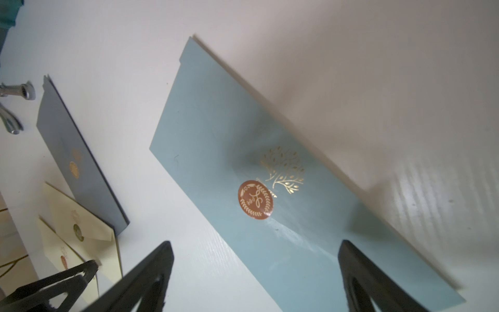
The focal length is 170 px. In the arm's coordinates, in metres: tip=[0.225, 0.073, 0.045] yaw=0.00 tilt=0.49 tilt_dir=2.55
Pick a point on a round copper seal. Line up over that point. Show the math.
Round copper seal: pixel (253, 194)
Where the gripper would land: (276, 214)
Gap right in the image ≈ -0.019 m
Gap up in the image ≈ 0.012 m
Image right, in the arm's axes = (cos(yaw), sin(yaw)) = (cos(0.00), sin(0.00)) = (1.000, 0.000)
Image up, in the arm's axes = (-sin(yaw), cos(yaw)) = (0.000, 1.000)
Move = gap right * image right + gap up * image up = -0.019 * (1.000, 0.000) + 0.012 * (0.000, 1.000) = (-0.019, 0.012) m
Goal = tip + move = (0.225, 0.073) + (-0.019, 0.012) = (0.206, 0.085) m
Distance to move = sqrt((-0.019)^2 + 0.012^2) = 0.022 m
Lined up before the move (within 0.02 m)? 0.022 >= 0.02, so no
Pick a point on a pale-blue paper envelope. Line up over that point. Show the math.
Pale-blue paper envelope: pixel (219, 137)
Where the gripper would land: (276, 214)
Gap right in the image ≈ -0.049 m
Gap up in the image ≈ 0.052 m
Image right, in the arm's axes = (cos(yaw), sin(yaw)) = (cos(0.00), sin(0.00)) = (1.000, 0.000)
Image up, in the arm's axes = (-sin(yaw), cos(yaw)) = (0.000, 1.000)
Move = gap right * image right + gap up * image up = -0.049 * (1.000, 0.000) + 0.052 * (0.000, 1.000) = (-0.049, 0.052) m
Goal = tip + move = (0.225, 0.073) + (-0.049, 0.052) = (0.176, 0.125) m
Distance to move = sqrt((-0.049)^2 + 0.052^2) = 0.071 m
Lined up before the move (within 0.02 m)? 0.071 >= 0.02, so no
